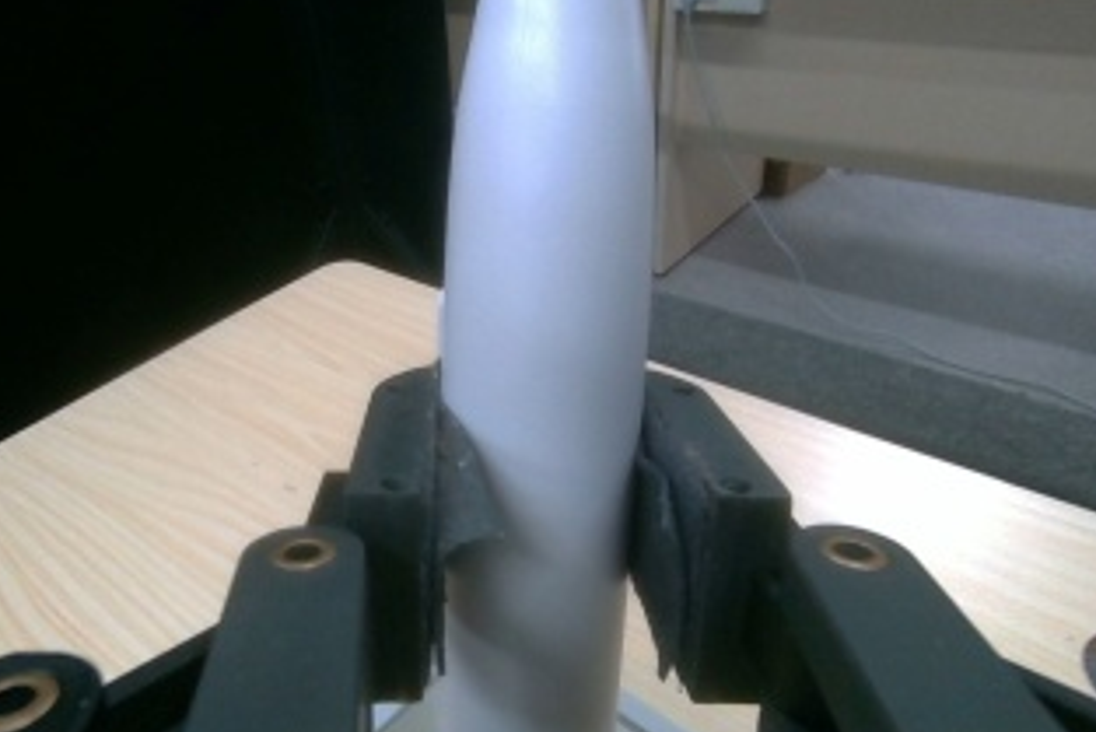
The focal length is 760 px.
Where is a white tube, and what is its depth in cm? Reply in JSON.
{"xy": [551, 145], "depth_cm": 8.2}
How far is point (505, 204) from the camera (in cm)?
8.4
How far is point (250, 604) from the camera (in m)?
0.062
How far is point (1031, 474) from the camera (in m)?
1.380
